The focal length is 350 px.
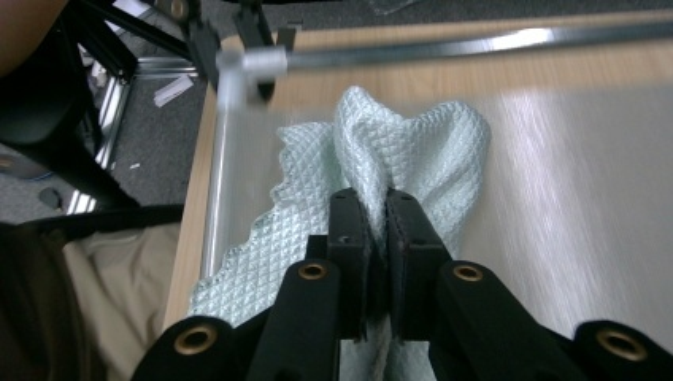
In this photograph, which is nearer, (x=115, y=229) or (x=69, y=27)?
(x=115, y=229)

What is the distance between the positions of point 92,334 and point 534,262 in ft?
1.388

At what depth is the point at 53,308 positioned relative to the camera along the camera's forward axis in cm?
33.9

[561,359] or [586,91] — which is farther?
[586,91]

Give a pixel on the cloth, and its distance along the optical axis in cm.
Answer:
(413,151), 13.5 cm

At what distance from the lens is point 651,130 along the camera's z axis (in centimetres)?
32.5

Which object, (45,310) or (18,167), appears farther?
(18,167)

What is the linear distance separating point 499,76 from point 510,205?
143 millimetres

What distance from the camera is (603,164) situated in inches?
12.47

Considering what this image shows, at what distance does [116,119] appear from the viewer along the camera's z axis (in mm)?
1146

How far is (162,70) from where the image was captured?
1.213m

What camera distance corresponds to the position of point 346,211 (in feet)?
0.304

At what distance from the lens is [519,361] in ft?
0.157

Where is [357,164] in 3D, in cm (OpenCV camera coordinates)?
(0.7, -0.9, 11.7)

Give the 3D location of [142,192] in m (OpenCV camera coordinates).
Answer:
(-0.596, 0.008, 1.054)

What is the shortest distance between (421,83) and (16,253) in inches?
18.40

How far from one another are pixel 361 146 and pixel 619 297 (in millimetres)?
284

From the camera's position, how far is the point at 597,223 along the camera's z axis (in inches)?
11.72
